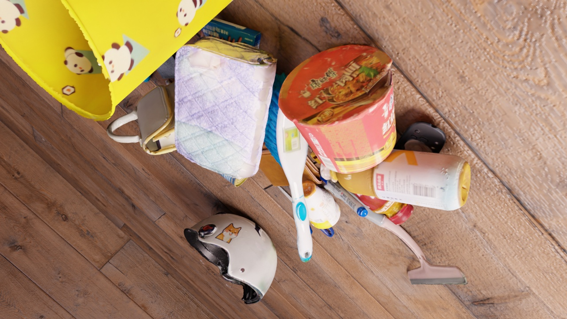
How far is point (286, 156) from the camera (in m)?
0.62
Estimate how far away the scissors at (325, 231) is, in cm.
87.4
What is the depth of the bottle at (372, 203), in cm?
62.7
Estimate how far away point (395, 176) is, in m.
0.50
